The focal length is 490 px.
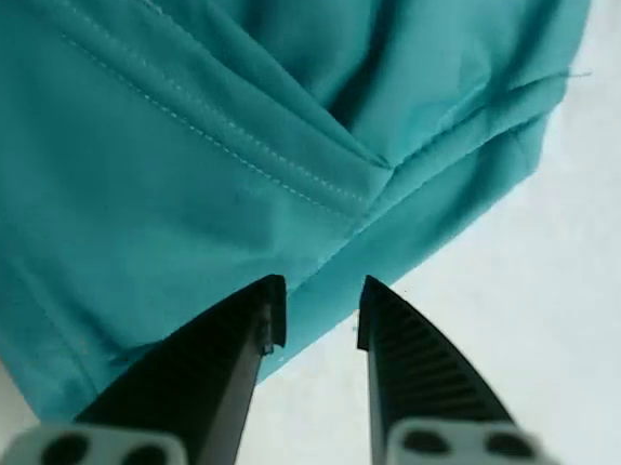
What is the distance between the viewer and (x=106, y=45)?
12.5 cm

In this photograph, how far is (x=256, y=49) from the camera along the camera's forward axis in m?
0.13

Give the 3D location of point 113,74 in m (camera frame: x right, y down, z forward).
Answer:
(-0.052, -0.042, 0.128)

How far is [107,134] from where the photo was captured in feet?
0.44

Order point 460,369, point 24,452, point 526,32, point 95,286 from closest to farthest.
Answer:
point 24,452, point 460,369, point 526,32, point 95,286

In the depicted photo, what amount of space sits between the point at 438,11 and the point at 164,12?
0.225 feet

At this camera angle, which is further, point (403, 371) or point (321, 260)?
point (321, 260)

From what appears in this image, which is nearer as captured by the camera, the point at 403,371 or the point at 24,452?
the point at 24,452

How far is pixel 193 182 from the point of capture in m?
0.14

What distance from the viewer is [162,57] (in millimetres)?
127

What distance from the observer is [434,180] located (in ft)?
0.46

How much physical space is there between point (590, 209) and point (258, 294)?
0.329 feet

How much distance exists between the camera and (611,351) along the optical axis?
6.39 inches

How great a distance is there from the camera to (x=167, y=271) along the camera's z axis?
14.9cm

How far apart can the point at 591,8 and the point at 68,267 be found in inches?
6.37

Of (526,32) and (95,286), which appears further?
(95,286)

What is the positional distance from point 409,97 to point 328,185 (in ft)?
0.10

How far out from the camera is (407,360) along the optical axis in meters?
0.10

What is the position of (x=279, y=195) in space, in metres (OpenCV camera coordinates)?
(-0.009, -0.011, 0.138)

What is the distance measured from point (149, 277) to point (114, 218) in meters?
0.02

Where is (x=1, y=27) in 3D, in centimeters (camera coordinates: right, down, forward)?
(-7.9, -5.2, 12.4)

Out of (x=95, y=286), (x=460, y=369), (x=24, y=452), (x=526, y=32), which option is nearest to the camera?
(x=24, y=452)

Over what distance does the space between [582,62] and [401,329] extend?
87mm
